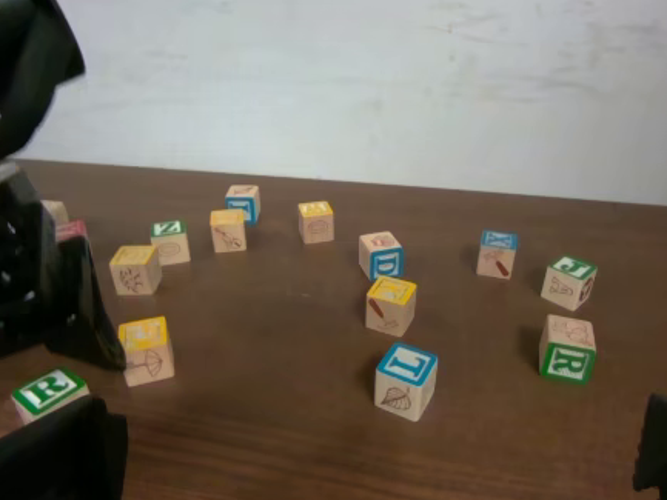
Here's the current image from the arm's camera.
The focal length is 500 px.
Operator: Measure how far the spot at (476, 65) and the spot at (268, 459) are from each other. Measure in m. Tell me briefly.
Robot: Around 0.451m.
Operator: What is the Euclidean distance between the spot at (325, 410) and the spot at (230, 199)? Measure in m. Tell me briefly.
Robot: Somewhere around 0.278m.
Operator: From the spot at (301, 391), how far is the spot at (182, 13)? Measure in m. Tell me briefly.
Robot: 0.461m
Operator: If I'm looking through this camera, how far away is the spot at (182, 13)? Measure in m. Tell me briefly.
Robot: About 0.571m.
